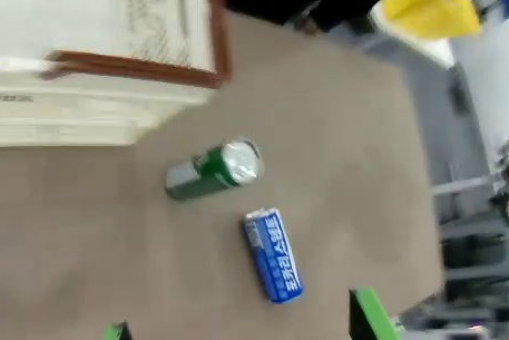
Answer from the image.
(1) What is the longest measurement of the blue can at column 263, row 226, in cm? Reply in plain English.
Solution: close to 13.4 cm
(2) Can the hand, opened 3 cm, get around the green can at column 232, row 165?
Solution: No.
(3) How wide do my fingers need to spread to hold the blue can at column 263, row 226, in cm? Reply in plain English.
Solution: Probably around 5.3 cm.
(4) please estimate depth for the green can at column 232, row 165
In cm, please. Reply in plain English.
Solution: Its depth is about 41.8 cm.
